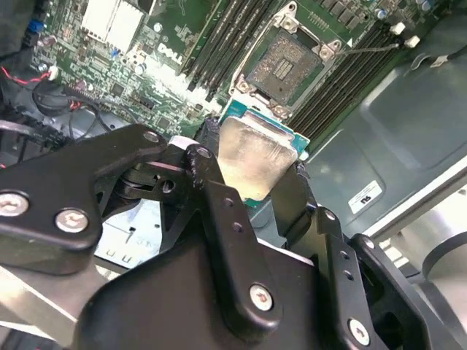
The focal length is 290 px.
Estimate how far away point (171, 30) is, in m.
0.27
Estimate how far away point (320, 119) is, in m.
0.32
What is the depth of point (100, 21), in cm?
26.0
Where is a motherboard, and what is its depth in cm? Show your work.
Location: (172, 61)
Opposite edges: (38, 70), (384, 70)
Span in pixels = 384 - 38 = 346 px
Real span: about 34.8 cm
Depth = focal length * real span / span in pixels = 290 * 34.8 / 346 = 29.2 cm
